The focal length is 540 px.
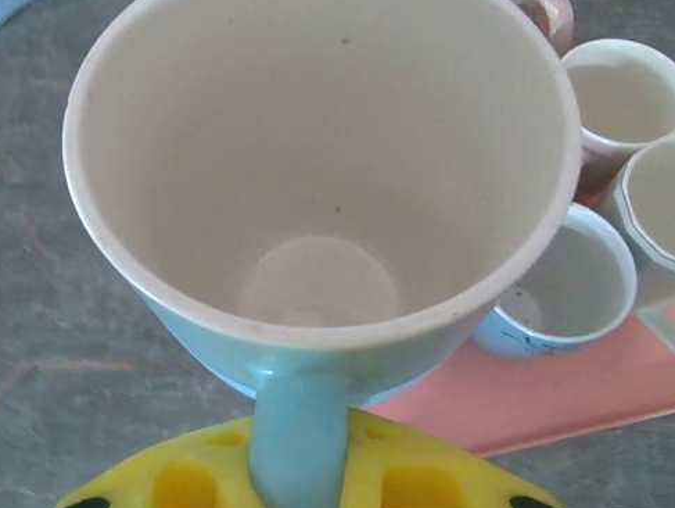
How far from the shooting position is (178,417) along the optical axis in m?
0.362

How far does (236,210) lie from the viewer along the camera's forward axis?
5.55 inches

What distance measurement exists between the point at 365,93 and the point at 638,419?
0.329 m

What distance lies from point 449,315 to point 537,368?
1.093 feet

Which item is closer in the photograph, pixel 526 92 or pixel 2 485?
pixel 526 92

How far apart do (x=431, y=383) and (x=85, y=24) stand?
0.453 metres

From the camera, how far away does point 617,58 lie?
0.352 m

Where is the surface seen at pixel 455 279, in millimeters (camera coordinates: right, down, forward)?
(27, 6, 125)

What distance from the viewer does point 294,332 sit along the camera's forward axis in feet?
0.224

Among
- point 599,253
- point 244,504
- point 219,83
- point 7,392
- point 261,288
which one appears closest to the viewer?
point 244,504

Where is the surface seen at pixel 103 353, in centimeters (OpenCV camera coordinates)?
(-16.7, 7.1, 37.9)

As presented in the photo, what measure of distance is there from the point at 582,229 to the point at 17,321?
387 millimetres

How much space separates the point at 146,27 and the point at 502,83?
67 millimetres

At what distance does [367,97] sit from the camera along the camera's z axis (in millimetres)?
127

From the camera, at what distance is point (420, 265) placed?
14.2 centimetres

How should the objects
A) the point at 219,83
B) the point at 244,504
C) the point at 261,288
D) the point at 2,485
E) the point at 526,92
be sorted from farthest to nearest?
the point at 2,485 > the point at 261,288 > the point at 219,83 > the point at 526,92 > the point at 244,504

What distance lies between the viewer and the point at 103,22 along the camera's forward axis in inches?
19.66

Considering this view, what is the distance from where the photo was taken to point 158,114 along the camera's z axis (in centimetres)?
10.8

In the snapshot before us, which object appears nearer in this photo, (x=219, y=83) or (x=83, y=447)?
(x=219, y=83)

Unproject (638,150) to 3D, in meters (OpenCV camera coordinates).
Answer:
(0.172, -0.059, 0.316)

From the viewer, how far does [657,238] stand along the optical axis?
290mm

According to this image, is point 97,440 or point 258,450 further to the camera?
point 97,440

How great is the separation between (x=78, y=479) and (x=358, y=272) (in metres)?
0.296
